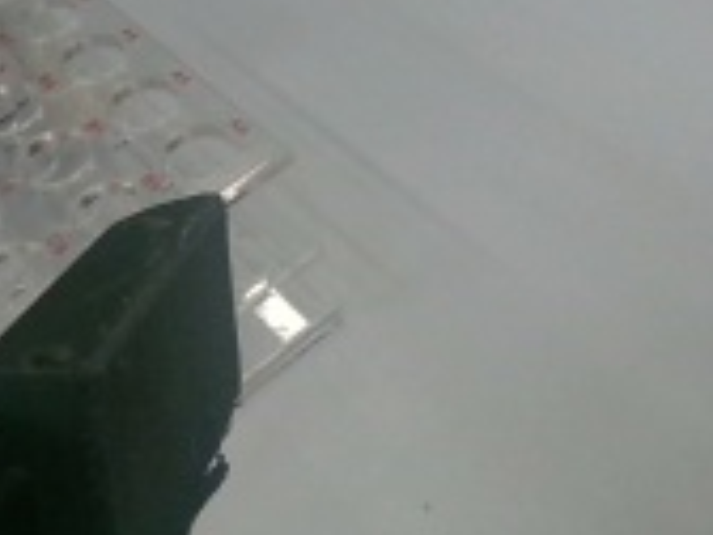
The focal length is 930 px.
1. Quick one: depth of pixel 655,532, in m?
0.22
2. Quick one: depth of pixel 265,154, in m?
0.21
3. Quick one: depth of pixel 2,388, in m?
0.07
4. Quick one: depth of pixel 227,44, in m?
0.35
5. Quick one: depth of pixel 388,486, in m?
0.24
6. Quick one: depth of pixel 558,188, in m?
0.28
